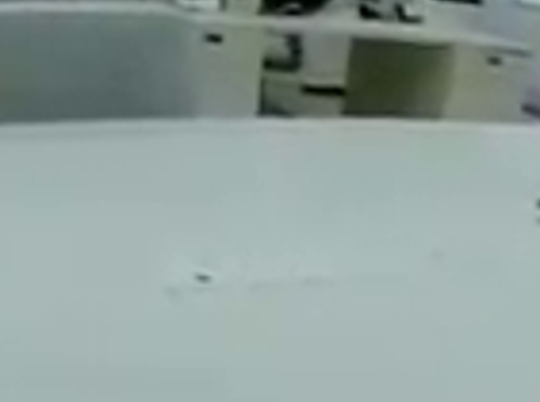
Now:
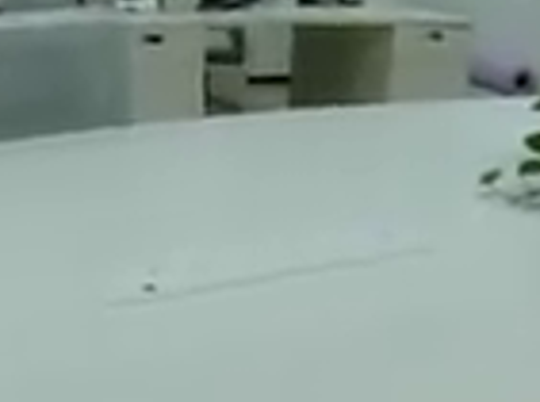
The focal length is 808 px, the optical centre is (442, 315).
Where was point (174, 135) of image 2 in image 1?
[232, 132]
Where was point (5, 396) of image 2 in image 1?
[50, 370]
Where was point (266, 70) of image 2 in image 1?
[322, 80]
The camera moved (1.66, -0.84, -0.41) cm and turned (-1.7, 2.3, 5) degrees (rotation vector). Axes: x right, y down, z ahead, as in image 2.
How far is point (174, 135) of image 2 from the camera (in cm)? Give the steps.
In image 1: (232, 132)
Lens distortion: too large to triangulate
Depth by eye ~ 107.6 cm
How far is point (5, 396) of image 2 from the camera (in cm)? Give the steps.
In image 1: (50, 370)
Lens distortion: too large to triangulate
Depth by eye ~ 44.4 cm
